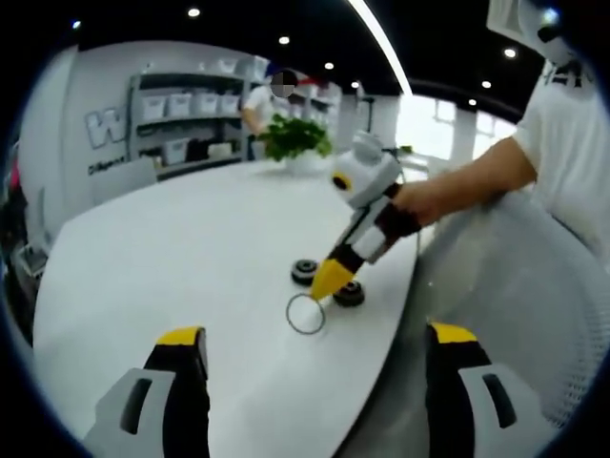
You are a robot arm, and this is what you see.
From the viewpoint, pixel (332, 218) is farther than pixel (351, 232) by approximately 24 centimetres.
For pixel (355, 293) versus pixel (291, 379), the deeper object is pixel (355, 293).
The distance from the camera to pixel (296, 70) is 307 centimetres.
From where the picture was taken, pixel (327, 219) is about 48 centimetres away.
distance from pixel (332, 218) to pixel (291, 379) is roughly 39 centimetres
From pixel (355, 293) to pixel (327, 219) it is 27 centimetres.
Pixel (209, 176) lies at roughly 91 centimetres from the camera.
